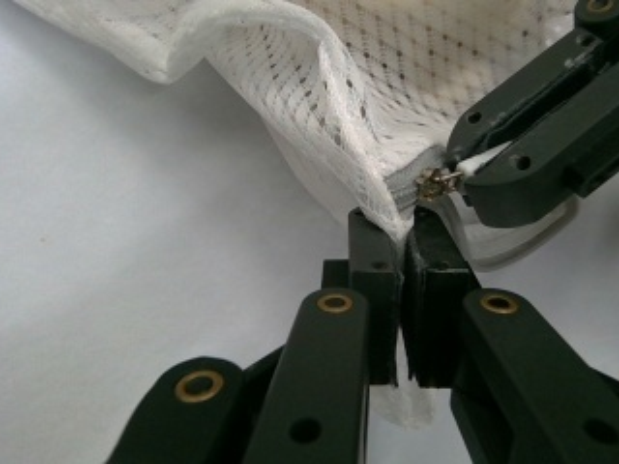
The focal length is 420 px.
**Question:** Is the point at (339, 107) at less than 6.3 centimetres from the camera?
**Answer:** nope

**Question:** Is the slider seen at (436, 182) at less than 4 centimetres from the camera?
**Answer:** nope

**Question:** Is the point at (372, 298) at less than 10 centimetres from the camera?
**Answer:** yep

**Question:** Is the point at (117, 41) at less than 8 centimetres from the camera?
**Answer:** nope

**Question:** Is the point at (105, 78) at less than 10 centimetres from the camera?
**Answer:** nope

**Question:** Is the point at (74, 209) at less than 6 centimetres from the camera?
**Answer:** nope

